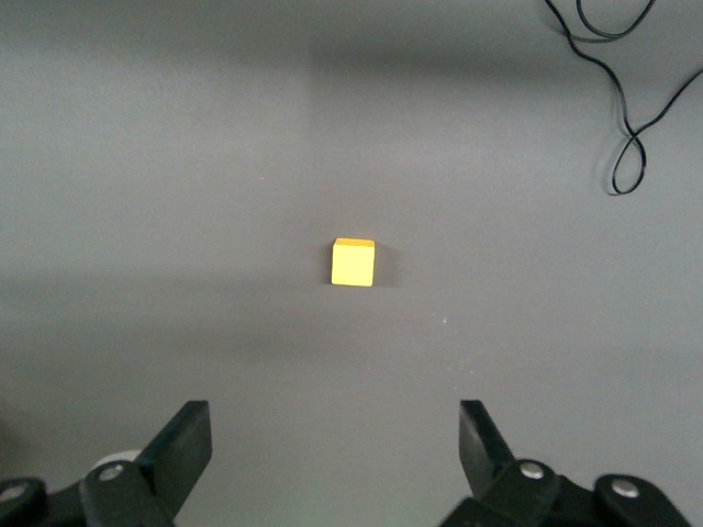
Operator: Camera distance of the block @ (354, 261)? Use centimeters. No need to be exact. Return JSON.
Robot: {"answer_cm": 52}
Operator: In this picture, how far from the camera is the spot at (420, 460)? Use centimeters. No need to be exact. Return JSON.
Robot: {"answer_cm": 64}
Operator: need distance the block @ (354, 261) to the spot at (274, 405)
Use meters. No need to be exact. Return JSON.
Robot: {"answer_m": 0.26}
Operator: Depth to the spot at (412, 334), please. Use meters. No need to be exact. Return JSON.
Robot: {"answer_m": 0.60}
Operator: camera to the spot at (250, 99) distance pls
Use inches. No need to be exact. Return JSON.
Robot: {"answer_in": 21}
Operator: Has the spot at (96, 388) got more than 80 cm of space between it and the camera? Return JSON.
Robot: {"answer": false}
